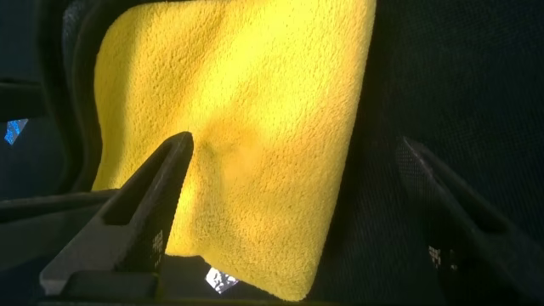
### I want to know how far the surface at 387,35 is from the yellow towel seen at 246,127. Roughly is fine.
9 centimetres.

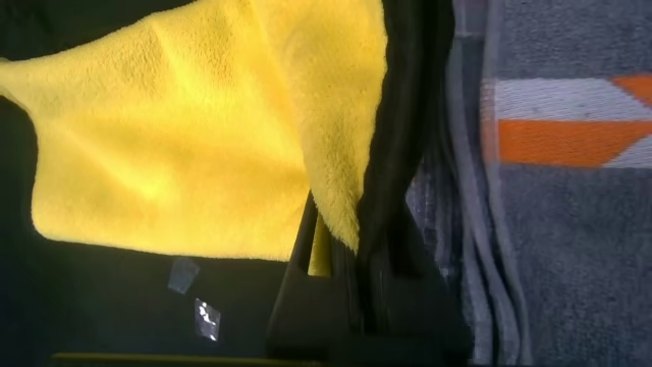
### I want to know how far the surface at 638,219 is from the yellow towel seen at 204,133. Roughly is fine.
21 centimetres.

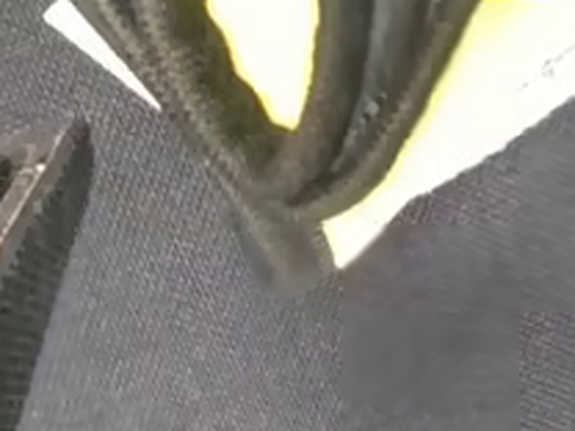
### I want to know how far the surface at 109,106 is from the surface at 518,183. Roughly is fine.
9 centimetres.

